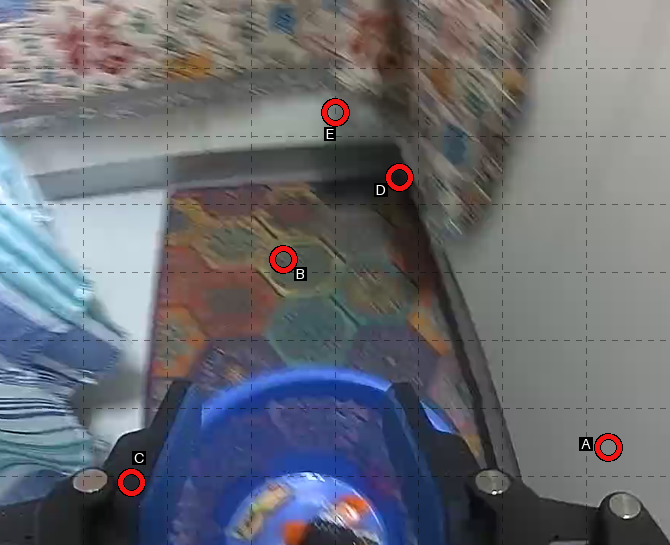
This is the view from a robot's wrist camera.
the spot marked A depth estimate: 34.7cm
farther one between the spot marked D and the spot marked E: the spot marked D
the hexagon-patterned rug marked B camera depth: 78.8cm
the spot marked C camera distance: 7.3cm
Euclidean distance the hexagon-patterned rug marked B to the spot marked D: 33.2cm
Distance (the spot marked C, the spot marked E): 79.0cm
